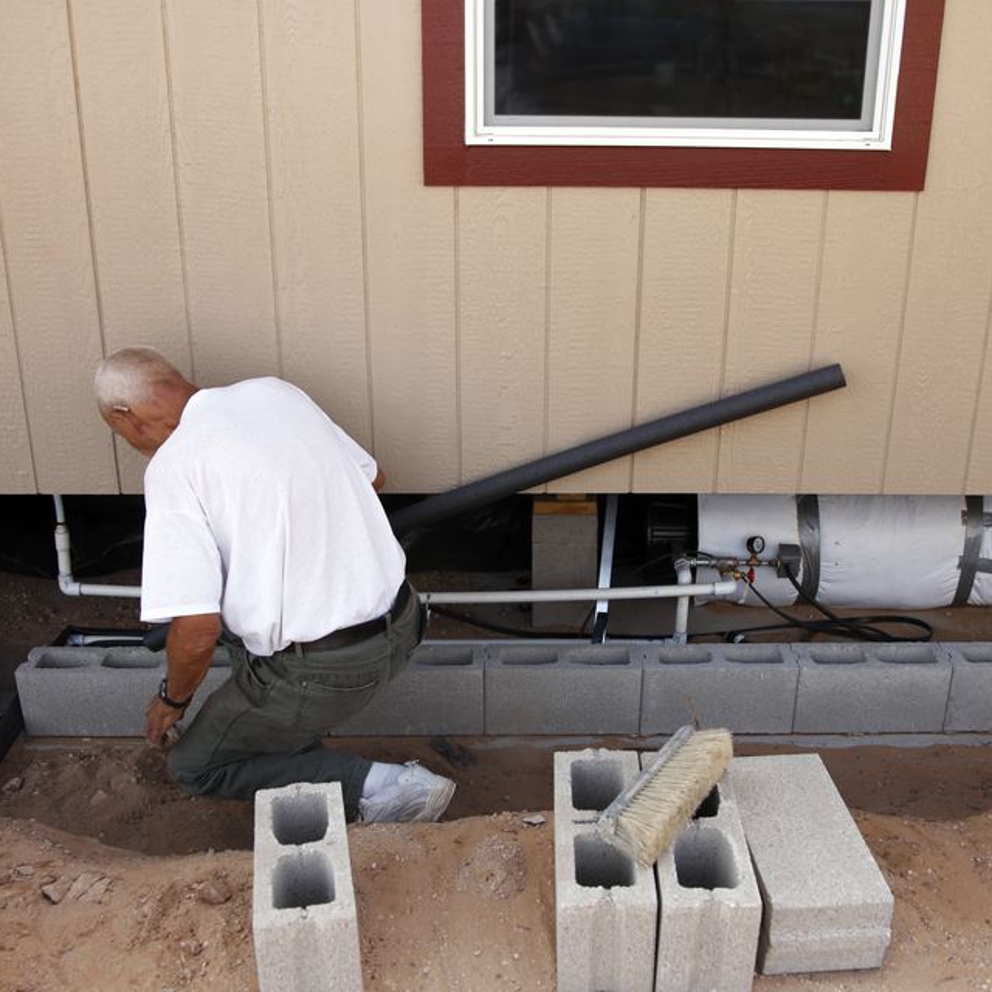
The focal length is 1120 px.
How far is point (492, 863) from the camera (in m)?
2.973
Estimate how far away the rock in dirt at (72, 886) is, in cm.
303.5
